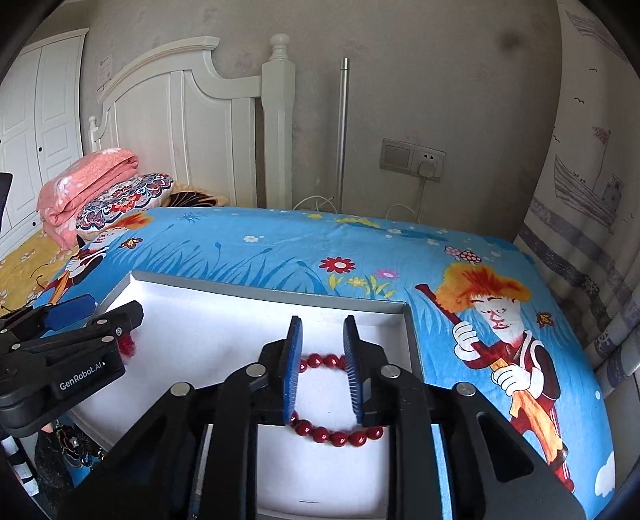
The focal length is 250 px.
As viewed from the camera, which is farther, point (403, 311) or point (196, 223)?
point (196, 223)

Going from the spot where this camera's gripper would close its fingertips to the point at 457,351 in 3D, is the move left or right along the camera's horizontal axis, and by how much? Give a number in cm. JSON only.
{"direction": "right", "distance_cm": 12.5}

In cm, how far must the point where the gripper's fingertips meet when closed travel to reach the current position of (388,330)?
9.5

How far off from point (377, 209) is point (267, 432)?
67.3 cm

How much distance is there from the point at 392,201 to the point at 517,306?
50.6 centimetres

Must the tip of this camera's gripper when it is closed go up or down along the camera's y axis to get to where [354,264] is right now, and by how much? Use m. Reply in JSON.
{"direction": "up", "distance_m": 0.037}

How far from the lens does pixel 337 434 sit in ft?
0.43

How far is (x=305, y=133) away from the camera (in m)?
0.66

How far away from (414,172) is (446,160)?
9.9 cm

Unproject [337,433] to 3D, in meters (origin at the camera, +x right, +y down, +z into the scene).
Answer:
(0.010, 0.110, 0.134)

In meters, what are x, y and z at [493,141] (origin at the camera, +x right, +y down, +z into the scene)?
(0.459, -0.329, 0.483)

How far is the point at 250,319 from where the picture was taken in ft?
0.69

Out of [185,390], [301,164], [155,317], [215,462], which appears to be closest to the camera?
[215,462]

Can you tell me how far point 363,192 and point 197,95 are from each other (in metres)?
0.67

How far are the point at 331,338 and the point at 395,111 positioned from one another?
23.99 inches

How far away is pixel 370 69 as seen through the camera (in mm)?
496

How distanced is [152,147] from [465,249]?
1.19m

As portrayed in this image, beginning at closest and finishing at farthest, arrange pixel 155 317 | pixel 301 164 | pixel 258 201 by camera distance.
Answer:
pixel 155 317 → pixel 301 164 → pixel 258 201

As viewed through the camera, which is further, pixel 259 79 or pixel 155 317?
pixel 259 79

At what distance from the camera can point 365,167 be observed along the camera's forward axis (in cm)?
65.9

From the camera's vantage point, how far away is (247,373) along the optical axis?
75 millimetres

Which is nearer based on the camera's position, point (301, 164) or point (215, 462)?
point (215, 462)

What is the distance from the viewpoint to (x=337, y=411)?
0.15 metres

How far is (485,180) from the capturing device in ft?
1.80

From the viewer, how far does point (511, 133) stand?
0.44 meters

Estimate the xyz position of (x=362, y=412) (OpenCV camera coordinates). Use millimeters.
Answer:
(13, 47, 68)

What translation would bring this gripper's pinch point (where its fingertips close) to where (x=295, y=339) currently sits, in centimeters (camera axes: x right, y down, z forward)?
(-1.2, -0.5, -2.9)
